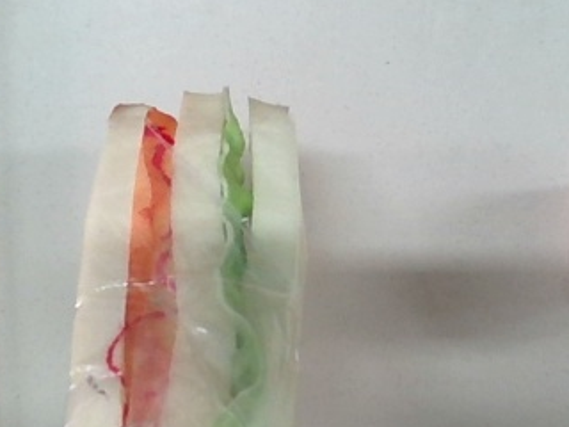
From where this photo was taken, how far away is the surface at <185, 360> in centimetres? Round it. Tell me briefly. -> 13 centimetres, roughly.
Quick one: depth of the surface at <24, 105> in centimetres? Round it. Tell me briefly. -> Depth: 25 centimetres.
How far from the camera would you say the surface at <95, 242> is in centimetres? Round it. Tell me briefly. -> 14 centimetres or so.
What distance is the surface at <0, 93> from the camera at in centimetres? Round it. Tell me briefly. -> That's 25 centimetres.
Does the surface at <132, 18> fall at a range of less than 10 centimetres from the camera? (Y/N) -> N
